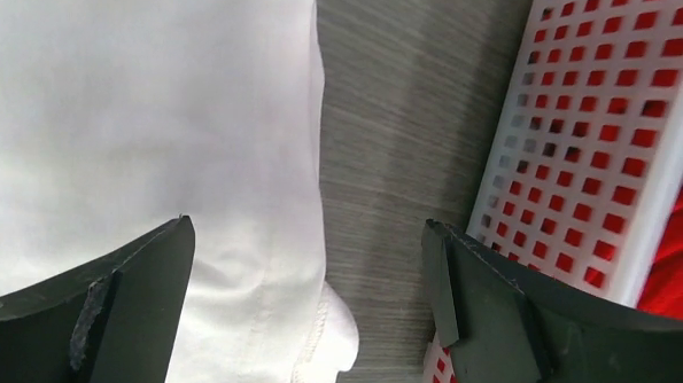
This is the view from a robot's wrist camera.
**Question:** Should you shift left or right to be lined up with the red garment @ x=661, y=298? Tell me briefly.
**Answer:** Right, as far as I can tell.

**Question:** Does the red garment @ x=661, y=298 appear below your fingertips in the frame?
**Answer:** Yes.

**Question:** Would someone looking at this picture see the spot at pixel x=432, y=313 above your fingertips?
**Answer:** No.

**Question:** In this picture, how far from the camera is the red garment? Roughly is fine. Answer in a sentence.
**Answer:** It's roughly 16 centimeters from the lens.

